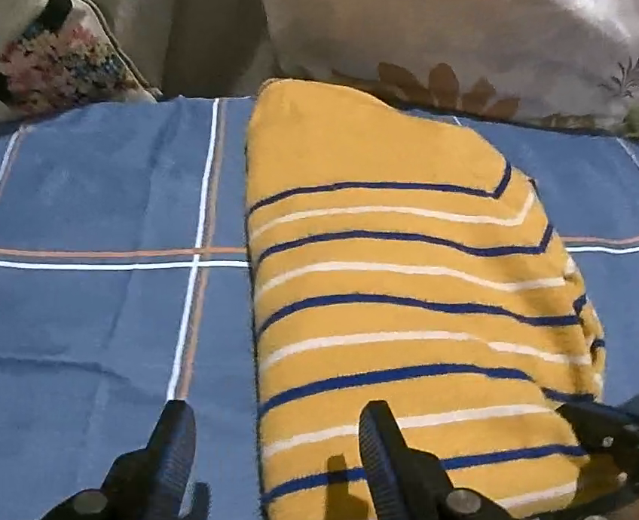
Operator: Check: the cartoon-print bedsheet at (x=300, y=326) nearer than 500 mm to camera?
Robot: Not in the image
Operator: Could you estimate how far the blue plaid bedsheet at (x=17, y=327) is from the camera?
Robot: 238 mm
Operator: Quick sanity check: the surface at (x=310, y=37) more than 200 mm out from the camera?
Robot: Yep
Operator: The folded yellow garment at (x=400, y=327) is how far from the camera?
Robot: 205 mm
